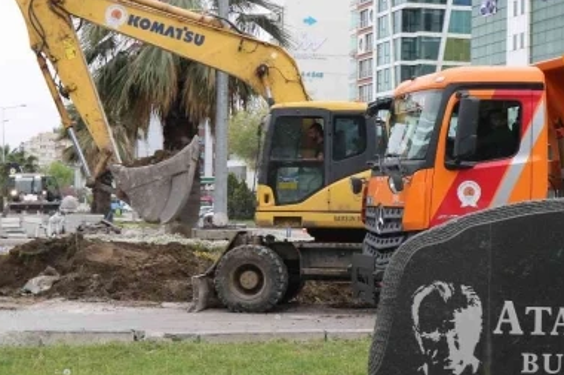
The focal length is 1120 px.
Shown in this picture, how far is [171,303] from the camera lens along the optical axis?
709 inches

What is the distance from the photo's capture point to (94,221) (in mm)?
31916

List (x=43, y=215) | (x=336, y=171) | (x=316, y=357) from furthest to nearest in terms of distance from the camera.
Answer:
(x=43, y=215) → (x=336, y=171) → (x=316, y=357)

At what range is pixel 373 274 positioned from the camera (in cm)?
1438

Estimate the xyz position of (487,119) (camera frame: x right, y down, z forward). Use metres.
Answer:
(2.51, -0.83, 13.74)

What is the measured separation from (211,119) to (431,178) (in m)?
14.8

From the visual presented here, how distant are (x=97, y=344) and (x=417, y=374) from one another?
19.6 feet

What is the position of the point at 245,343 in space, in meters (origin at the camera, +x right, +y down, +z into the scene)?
(-0.41, 1.74, 12.56)

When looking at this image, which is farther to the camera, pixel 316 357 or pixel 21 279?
pixel 21 279

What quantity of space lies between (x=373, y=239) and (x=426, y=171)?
1389 millimetres

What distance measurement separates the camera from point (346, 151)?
16.9 m

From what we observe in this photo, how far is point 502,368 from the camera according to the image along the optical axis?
23.3ft

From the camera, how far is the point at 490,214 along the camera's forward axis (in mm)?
7229

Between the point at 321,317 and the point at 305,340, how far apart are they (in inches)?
131

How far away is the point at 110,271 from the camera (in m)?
19.0

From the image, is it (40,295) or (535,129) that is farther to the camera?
(40,295)

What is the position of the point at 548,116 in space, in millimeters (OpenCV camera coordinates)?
(3403, -910, 14371)

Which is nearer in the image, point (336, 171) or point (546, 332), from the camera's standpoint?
point (546, 332)

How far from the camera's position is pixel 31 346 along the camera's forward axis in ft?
40.6

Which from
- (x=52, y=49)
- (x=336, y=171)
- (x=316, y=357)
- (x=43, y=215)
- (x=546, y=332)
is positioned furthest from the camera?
(x=43, y=215)

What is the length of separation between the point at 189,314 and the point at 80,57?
6.27 meters

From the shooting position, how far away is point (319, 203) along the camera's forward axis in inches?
667

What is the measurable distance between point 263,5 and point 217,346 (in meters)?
18.5
